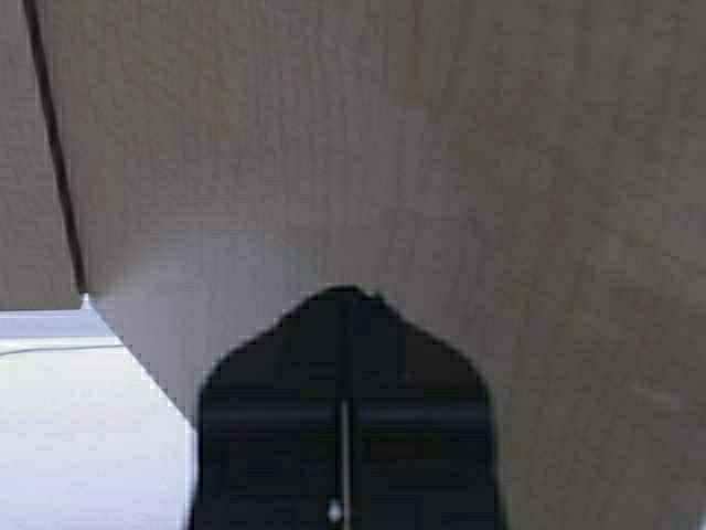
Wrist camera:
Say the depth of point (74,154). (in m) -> 0.463
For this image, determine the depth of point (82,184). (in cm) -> 46.7
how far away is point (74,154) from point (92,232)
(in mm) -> 52
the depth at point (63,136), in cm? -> 47.0
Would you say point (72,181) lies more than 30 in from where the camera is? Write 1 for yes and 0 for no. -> 0
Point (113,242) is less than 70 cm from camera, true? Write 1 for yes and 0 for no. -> 1
